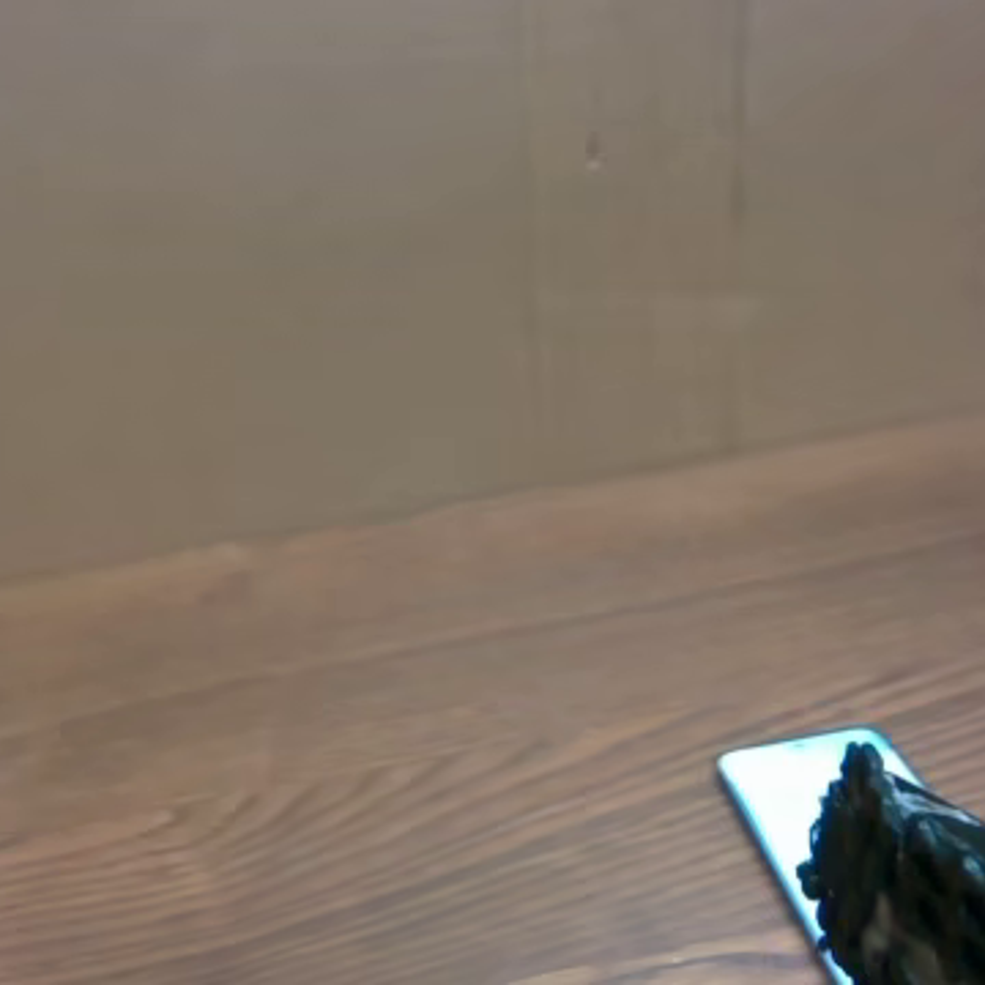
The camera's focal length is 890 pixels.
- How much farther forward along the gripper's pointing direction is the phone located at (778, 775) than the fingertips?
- 22.0 cm.
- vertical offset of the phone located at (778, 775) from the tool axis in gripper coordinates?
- Down 20.5 cm.
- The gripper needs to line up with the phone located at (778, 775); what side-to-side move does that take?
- Right 15.8 cm.
